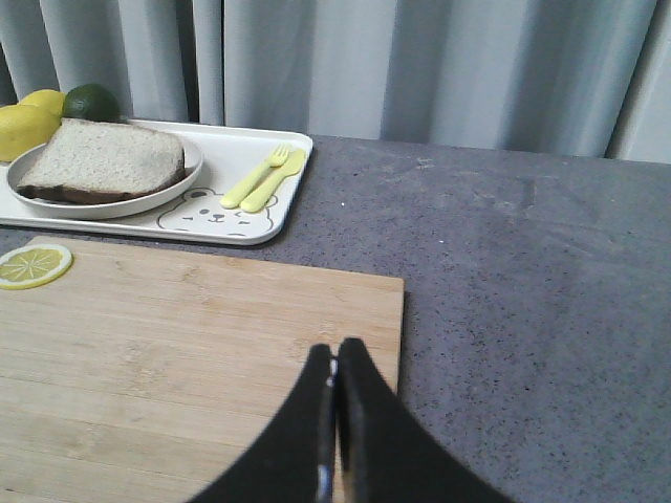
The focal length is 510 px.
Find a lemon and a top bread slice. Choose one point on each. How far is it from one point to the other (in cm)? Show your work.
Lemon: pixel (31, 266), depth ≈ 41.5 cm
Top bread slice: pixel (94, 162), depth ≈ 51.6 cm
Gap in the image plane ≈ 9.8 cm
Depth gap = 51.6 - 41.5 = 10.1 cm
Total distance = √(gap in the image plane² + depth gap²) = √(9.8² + 10.1²) = 14.1 cm
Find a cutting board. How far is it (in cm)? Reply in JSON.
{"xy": [150, 362], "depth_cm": 34.1}
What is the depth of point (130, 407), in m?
0.311
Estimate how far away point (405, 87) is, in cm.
70.5
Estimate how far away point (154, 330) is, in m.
0.365
